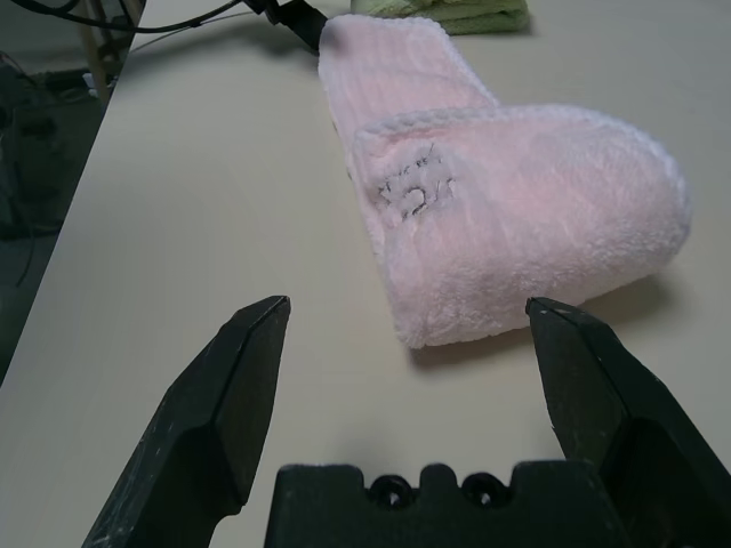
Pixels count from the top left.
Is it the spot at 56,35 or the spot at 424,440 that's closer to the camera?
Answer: the spot at 424,440
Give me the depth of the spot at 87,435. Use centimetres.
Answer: approx. 16.0 centimeters
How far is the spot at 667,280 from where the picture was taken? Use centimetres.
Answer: approx. 20.9 centimeters
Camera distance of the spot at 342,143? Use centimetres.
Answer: approx. 28.8 centimeters
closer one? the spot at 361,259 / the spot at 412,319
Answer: the spot at 412,319
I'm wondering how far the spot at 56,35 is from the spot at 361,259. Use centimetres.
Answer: approx. 246.3 centimeters
